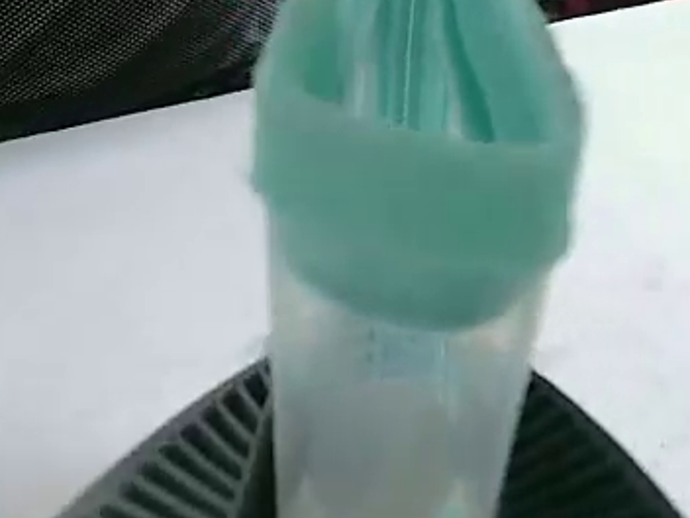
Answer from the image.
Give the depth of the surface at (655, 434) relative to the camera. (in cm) around 27.4 cm
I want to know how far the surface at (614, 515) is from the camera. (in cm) around 9.7 cm
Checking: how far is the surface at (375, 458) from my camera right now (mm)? around 104 mm
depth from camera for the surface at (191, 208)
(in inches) around 13.0 in
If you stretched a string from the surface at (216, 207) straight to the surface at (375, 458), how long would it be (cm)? around 23.6 cm
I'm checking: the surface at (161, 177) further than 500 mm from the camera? nope
